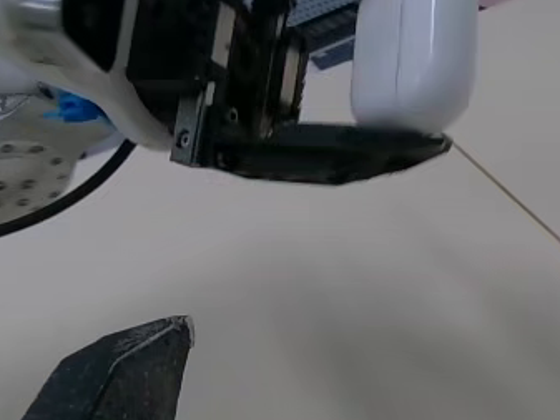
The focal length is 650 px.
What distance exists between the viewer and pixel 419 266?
1.209 feet

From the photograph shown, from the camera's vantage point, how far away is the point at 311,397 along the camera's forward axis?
31.0cm

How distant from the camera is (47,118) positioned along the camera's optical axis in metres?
0.284

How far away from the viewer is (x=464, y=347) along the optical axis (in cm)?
30.6

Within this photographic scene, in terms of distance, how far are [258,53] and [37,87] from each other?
102 mm

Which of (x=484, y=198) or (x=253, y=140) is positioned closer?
(x=253, y=140)

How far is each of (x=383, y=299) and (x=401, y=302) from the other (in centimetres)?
1.1

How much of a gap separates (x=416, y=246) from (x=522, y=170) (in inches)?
3.84

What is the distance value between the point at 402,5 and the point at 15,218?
221 mm

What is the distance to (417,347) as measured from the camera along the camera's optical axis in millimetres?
316

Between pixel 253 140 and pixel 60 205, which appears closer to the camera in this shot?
pixel 253 140

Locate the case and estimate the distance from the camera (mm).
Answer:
(414, 39), 166 mm

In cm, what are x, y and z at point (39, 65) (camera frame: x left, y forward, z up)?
(6.8, 20.0, 4.1)

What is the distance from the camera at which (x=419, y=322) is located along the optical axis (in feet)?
1.082

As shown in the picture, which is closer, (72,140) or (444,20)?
(444,20)

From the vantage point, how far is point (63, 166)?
30.8 centimetres

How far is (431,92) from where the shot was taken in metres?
0.161

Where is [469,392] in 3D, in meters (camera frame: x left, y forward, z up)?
(-0.087, 0.282, -0.084)
